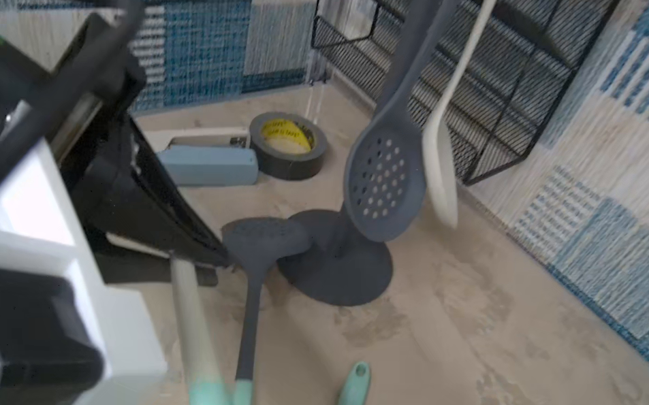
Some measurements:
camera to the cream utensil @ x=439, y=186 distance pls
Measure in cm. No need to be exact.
Approximately 41 centimeters.

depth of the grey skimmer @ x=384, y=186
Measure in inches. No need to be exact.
Approximately 17 inches.

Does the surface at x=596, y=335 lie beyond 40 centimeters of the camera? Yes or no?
Yes.

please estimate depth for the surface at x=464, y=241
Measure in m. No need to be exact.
Approximately 0.61 meters.

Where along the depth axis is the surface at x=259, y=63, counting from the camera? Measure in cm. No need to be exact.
Approximately 82 centimeters.

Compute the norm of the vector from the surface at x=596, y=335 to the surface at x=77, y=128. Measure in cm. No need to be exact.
Approximately 58 centimeters.

